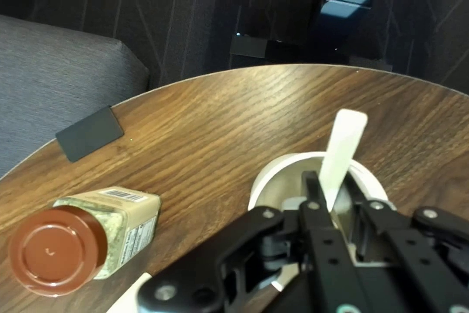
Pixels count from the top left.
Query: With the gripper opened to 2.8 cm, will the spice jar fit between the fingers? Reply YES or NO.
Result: NO
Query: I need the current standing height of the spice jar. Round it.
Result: It's 11 cm tall.
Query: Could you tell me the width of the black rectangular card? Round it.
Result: Probably around 3 cm.
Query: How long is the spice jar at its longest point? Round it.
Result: It's about 11 cm long.
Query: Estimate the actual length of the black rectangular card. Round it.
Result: 5 cm end to end.
